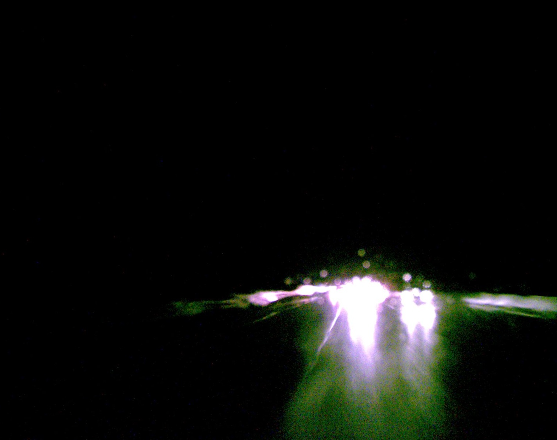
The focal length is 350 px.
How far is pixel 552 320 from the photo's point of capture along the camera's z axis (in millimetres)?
11940

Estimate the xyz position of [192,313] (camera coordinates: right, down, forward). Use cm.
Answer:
(-437, 477, 1860)

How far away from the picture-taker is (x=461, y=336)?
31.6 feet

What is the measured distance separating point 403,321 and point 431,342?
5.92 metres

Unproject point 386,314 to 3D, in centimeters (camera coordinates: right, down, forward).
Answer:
(593, 512, 1867)

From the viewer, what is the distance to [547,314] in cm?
1247

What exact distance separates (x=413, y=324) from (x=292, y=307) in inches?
630

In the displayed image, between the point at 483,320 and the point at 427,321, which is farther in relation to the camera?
the point at 427,321

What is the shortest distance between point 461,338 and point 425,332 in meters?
1.73

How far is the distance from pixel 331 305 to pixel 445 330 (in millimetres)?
18619

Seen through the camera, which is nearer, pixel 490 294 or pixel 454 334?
pixel 454 334

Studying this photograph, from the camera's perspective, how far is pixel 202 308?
19840 millimetres

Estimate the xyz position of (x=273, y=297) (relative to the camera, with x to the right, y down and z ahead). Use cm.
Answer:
(-62, 781, 3657)

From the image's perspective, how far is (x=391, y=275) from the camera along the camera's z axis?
11.7ft

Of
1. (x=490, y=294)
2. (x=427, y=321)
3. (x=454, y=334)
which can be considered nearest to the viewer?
(x=454, y=334)

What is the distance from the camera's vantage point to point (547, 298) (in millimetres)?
12809

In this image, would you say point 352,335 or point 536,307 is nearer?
point 352,335

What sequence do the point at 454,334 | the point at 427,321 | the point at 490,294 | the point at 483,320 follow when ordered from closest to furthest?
the point at 454,334 → the point at 483,320 → the point at 427,321 → the point at 490,294

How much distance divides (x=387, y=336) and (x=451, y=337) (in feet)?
6.48

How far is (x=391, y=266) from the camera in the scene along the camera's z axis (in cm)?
368

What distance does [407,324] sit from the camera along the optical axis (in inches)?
522

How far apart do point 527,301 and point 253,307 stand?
66.3 ft

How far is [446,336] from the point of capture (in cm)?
983
